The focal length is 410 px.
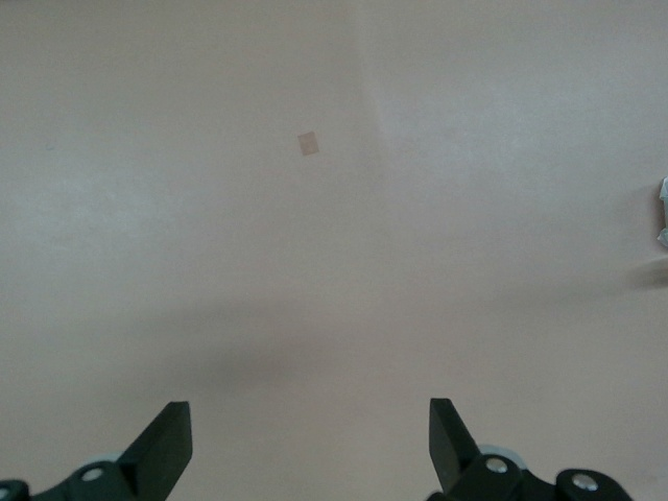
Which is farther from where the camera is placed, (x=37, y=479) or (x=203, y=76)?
(x=37, y=479)

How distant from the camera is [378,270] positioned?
58.0 cm

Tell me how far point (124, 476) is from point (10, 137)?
65.9 cm

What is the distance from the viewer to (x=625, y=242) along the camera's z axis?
56.7cm

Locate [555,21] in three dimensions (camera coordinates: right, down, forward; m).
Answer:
(0.294, -0.314, 0.539)

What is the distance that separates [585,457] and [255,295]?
54.9 centimetres

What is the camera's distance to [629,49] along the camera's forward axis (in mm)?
540

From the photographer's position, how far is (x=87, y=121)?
1.864 feet

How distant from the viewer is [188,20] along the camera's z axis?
550 millimetres

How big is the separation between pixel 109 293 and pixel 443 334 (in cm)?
49.4

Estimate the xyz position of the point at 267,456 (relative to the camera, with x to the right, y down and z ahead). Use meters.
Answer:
(-0.106, 0.308, 0.614)

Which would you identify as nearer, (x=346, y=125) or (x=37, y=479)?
(x=346, y=125)

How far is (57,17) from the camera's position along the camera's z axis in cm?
55.4

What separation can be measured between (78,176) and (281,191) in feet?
0.964

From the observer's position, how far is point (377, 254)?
1.895 ft

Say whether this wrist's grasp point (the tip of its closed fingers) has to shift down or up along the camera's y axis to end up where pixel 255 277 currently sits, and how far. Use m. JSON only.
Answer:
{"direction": "up", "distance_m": 0.030}

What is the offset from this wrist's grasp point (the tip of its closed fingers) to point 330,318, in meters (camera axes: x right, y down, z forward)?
(0.000, 0.031, 0.425)

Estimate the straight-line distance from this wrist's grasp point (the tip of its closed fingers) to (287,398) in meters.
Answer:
0.469

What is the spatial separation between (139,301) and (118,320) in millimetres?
45

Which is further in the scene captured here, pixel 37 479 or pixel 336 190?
pixel 37 479

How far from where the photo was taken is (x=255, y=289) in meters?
0.587

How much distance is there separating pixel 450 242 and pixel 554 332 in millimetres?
203

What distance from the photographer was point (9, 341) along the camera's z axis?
60.6cm

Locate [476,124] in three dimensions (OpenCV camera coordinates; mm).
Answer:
(192, -180, 556)

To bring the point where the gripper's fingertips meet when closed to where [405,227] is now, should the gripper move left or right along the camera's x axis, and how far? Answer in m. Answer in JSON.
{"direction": "right", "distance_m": 0.107}
